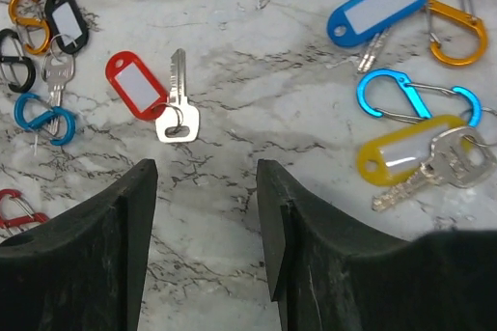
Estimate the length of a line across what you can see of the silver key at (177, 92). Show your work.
Real size: about 5.3 cm
Edges: (177, 49), (177, 142)
Size in pixels = 142 - 49 = 93 px
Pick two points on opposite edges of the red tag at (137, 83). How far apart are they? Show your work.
Real size: about 2.1 cm
Edges: (122, 97), (151, 73)
Size in pixels = sqrt((151 - 122)^2 + (97 - 73)^2) = 38 px
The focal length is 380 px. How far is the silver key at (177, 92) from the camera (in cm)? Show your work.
Distance from the camera = focal length * real size / size in pixels = 380 * 5.3 / 93 = 21.7 cm
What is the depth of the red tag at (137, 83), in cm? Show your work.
Distance from the camera = focal length * real size / size in pixels = 380 * 2.1 / 38 = 21.0 cm
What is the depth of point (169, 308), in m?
0.194
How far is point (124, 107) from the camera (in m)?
0.220
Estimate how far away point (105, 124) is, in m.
0.222
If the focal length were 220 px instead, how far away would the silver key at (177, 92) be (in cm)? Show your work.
Distance from the camera = focal length * real size / size in pixels = 220 * 5.3 / 93 = 12.5 cm
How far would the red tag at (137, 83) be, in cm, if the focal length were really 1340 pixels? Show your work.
Distance from the camera = focal length * real size / size in pixels = 1340 * 2.1 / 38 = 74.1 cm
